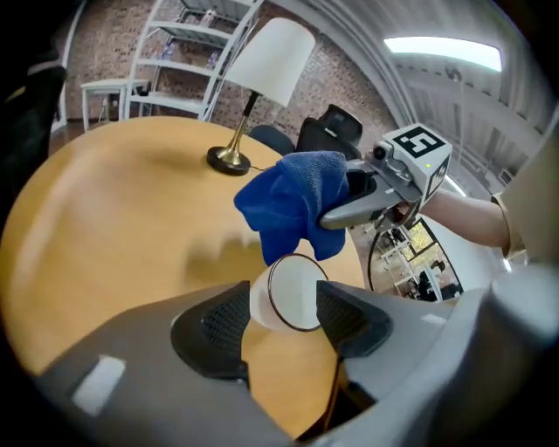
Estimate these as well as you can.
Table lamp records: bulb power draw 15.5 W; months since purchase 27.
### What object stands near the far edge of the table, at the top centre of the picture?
A table lamp

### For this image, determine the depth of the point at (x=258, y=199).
153 mm

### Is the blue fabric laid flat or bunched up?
The blue fabric is bunched up.

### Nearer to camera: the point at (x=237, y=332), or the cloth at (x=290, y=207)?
The point at (x=237, y=332)

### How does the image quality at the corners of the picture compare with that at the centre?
The corners are darkened by heavy vignetting, whereas the centre is bright and clearer.

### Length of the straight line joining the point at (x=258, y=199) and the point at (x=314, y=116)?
2557 mm

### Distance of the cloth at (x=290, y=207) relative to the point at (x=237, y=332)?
122 mm

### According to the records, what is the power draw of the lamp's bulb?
15.5 W

